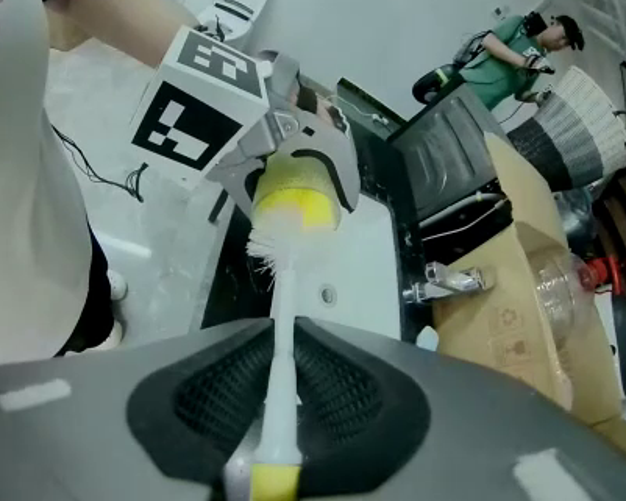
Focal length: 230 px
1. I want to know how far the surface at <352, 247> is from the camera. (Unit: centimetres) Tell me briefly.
Along the camera's viewing axis, the surface at <352, 247> is 49.8 cm out.
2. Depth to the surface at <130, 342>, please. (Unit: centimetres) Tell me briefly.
The camera sees the surface at <130, 342> at a depth of 83.8 cm.
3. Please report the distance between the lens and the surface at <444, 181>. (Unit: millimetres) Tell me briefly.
Seen from the camera, the surface at <444, 181> lies at a depth of 830 mm.
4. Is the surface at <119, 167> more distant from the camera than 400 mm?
Yes
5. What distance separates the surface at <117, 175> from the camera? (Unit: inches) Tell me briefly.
From where the picture was taken, the surface at <117, 175> is about 37.7 in away.
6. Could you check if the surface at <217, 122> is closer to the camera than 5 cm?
No
